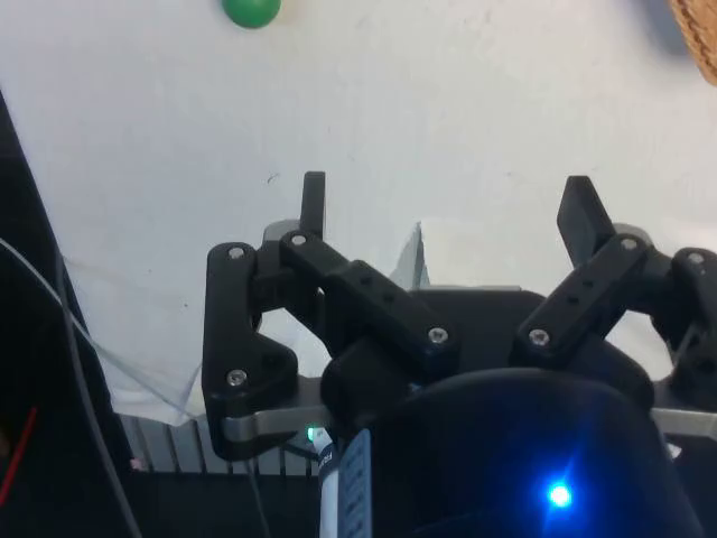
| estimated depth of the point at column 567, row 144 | 618 millimetres |
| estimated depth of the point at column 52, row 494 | 1059 millimetres |
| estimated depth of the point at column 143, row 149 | 630 millimetres |
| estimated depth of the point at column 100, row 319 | 798 millimetres |
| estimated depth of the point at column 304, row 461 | 1021 millimetres |
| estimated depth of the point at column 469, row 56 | 561 millimetres |
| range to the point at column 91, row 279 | 751 millimetres |
